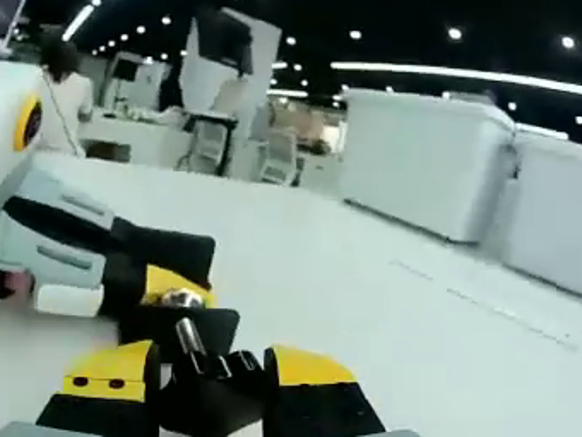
Tell me the distance from the camera to pixel 269,148.
A: 1060 cm
B: 1963 cm
C: 573 cm
D: 309 cm
Answer: D
Tell me the distance from the camera to pixel 329,40.
A: 58 cm
B: 116 cm
C: 465 cm
D: 232 cm
Answer: C
Tell me the distance from the camera to pixel 324,67.
A: 208 cm
B: 484 cm
C: 738 cm
D: 317 cm
Answer: B
Tell me the distance from the camera to pixel 88,228.
A: 17 cm
B: 34 cm
Answer: A
Tell me the distance from the camera to pixel 307,379.
A: 16 cm
B: 9 cm
Answer: B
Tell me the distance from the camera to pixel 52,345.
A: 5 cm
B: 8 cm
C: 13 cm
D: 22 cm
Answer: C
